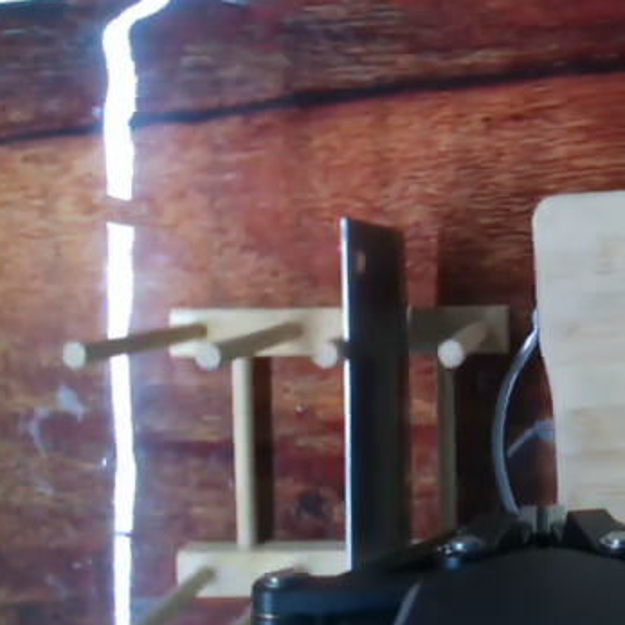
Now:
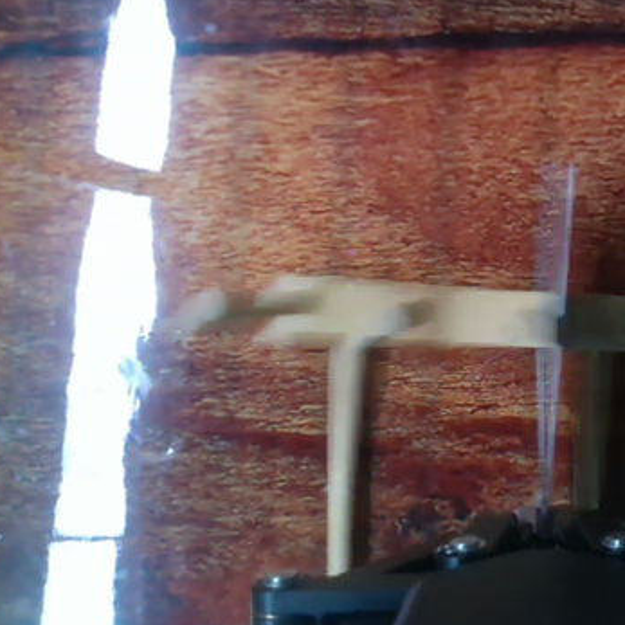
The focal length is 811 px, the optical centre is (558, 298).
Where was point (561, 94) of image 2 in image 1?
[391, 137]
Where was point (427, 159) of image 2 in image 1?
[285, 202]
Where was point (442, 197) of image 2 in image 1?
[301, 233]
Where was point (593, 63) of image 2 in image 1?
[416, 109]
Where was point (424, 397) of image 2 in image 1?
[302, 402]
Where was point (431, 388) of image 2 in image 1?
[307, 394]
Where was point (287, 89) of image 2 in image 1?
[165, 155]
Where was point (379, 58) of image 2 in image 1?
[236, 122]
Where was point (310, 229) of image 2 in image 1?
[195, 271]
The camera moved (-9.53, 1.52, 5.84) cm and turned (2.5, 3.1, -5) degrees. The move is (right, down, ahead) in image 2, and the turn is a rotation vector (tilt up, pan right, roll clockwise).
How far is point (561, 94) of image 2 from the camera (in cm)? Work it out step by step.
In image 1: (391, 137)
Lens distortion: small
Corrected for the turn = (391, 137) rotated by (-2.5, -3.1, 5) degrees = (360, 156)
Shift in x = 360 - 561 = -201 px
Pixels from centre = 360 - 558 = -198 px
Depth = (focal length * move right - pixels from centre * move ahead) / shift = (811 * (-9.53) - (-198) * 5.84) / (-201) = (-7728.83 - (-1156.32)) / (-201) = -6572.51 / (-201) = 32.7 cm
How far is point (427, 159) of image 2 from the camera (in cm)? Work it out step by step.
In image 1: (285, 202)
Lens distortion: small
Corrected for the turn = (285, 202) rotated by (-2.5, -3.1, 5) degrees = (245, 210)
Shift in x = 245 - 427 = -182 px
Pixels from centre = 245 - 558 = -313 px
Depth = (focal length * move right - pixels from centre * move ahead) / shift = (811 * (-9.53) - (-313) * 5.84) / (-182) = (-7728.83 - (-1827.92)) / (-182) = -5900.91 / (-182) = 32.4 cm
